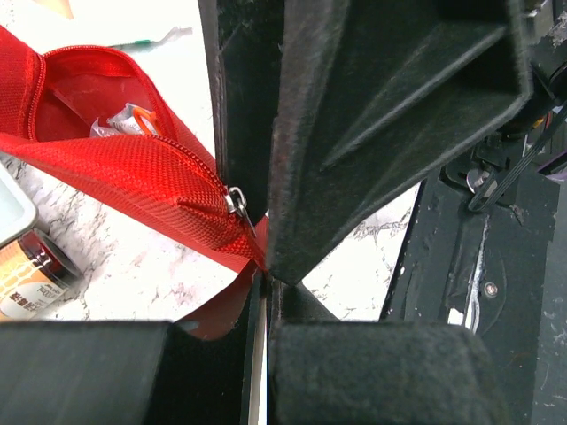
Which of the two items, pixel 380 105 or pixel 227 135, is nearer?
pixel 380 105

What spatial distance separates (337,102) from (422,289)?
9.63 inches

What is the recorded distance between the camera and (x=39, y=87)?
0.485 ft

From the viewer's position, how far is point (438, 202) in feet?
1.017

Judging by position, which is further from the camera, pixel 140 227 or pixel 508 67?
pixel 140 227

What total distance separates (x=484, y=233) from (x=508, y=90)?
25.7 centimetres

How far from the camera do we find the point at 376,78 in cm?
7.1

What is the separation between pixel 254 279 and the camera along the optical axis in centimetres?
10.9

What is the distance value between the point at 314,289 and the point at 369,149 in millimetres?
196

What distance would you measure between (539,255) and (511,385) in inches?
4.59

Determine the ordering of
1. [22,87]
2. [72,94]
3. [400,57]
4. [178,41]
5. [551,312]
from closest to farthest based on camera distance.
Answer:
[400,57] → [22,87] → [72,94] → [551,312] → [178,41]

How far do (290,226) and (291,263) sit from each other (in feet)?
0.043

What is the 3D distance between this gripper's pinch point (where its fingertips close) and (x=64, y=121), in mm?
116

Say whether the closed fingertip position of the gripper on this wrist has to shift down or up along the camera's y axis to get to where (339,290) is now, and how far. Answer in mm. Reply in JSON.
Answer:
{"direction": "down", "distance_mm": 38}

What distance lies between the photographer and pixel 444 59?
0.072 metres

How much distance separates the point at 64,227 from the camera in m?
0.253

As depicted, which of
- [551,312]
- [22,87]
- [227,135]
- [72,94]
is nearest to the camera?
[227,135]

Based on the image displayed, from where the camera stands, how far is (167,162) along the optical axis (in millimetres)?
101

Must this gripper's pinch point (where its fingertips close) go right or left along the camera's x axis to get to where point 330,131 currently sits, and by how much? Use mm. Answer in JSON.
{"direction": "right", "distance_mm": 17}

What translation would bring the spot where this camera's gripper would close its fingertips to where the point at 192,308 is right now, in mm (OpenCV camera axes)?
(-60, 46, 97)

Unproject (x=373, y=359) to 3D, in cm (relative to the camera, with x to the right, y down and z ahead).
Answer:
(0.8, 1.3, 3.1)

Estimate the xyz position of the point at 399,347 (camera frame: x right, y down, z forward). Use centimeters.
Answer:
(1.0, 1.2, 3.2)

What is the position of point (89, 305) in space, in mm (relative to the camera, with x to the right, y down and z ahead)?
(-136, 60, 237)

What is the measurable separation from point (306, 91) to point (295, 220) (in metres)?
0.032

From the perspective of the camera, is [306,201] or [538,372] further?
[538,372]

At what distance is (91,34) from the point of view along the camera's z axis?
1.048 ft

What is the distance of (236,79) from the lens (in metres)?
0.097
